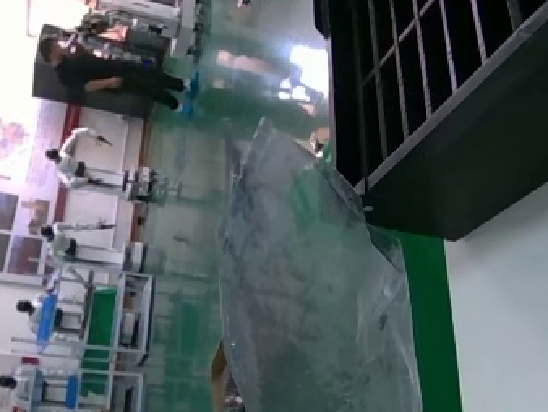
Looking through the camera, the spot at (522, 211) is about 0.620 m away.
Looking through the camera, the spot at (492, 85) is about 0.473 m away.
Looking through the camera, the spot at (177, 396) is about 5.096 m away.
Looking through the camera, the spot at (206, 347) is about 4.466 m away.
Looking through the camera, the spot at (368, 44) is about 0.734 m away.
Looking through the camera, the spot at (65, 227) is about 7.436 m away.
